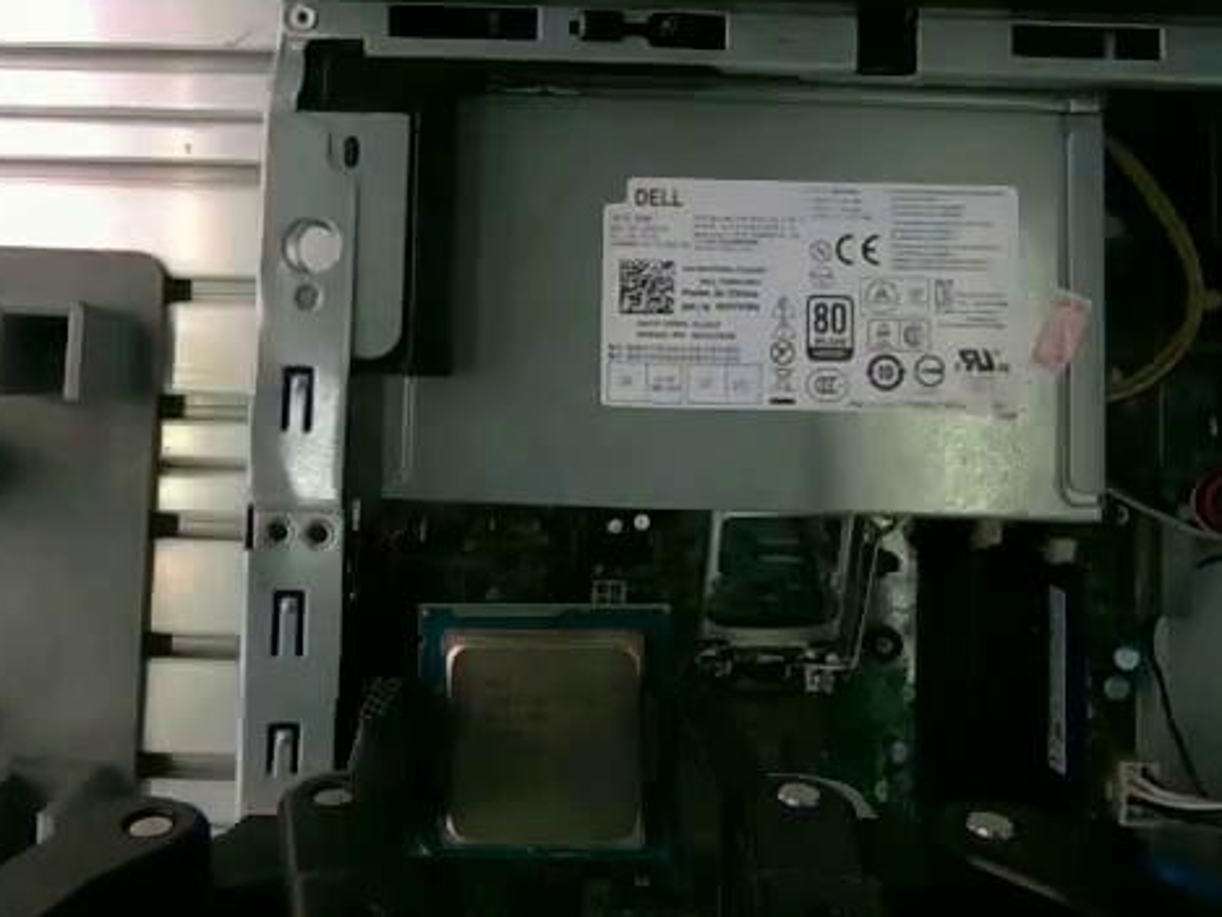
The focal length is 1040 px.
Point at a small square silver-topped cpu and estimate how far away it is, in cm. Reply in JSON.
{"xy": [541, 698], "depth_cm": 15.2}
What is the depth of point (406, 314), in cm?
18.1
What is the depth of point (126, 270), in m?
0.349
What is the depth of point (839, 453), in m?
0.190
